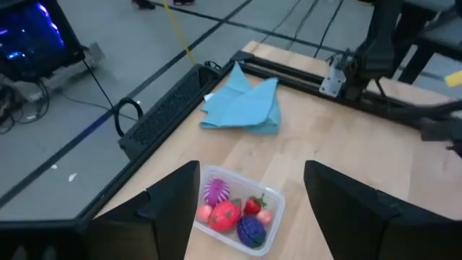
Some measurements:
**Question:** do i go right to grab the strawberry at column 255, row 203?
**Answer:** Yep.

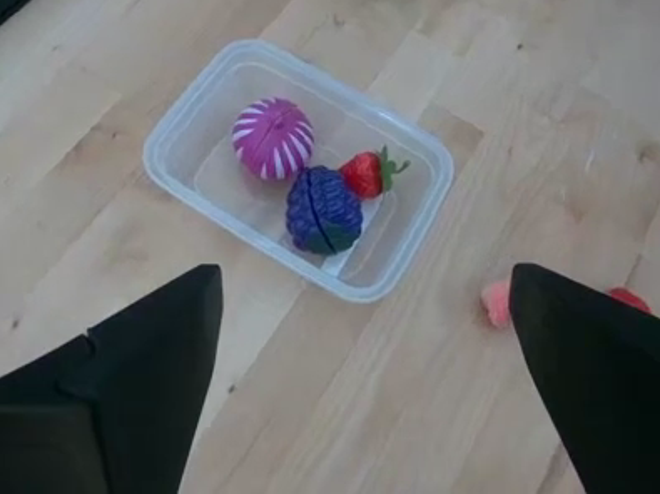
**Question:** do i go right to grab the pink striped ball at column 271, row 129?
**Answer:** Nope.

